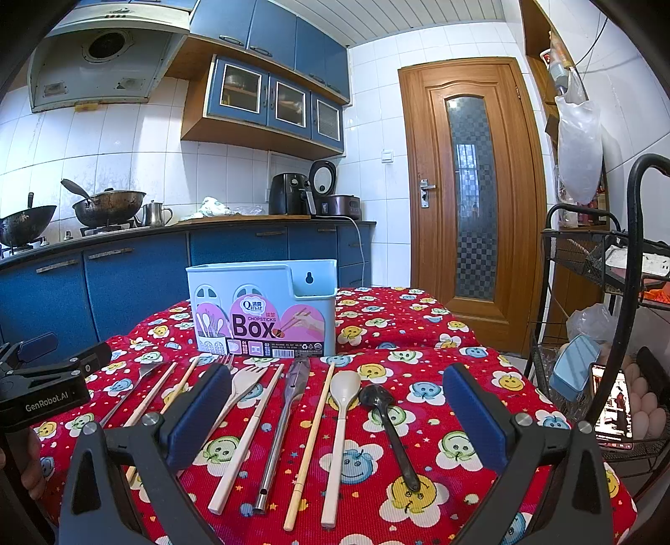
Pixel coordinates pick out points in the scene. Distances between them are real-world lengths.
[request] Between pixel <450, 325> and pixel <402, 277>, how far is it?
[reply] approximately 4.4 ft
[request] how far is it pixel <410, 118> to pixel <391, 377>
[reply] approximately 5.6 ft
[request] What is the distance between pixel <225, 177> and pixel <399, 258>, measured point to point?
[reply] approximately 4.0 ft
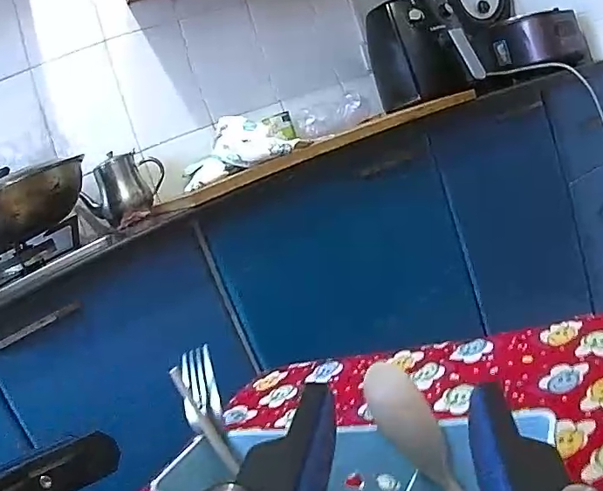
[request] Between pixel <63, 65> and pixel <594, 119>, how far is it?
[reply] approximately 4.4 ft
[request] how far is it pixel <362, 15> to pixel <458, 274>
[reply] approximately 2.9 ft
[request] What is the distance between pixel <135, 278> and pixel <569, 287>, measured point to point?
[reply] approximately 3.3 ft
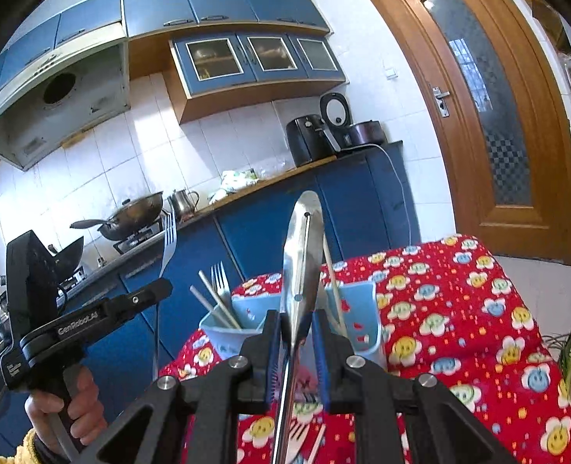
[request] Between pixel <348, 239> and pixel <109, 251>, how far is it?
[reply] approximately 4.0 ft
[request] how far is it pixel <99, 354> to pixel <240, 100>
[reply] approximately 4.6 ft
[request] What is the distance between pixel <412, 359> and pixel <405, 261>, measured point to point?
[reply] approximately 0.7 ft
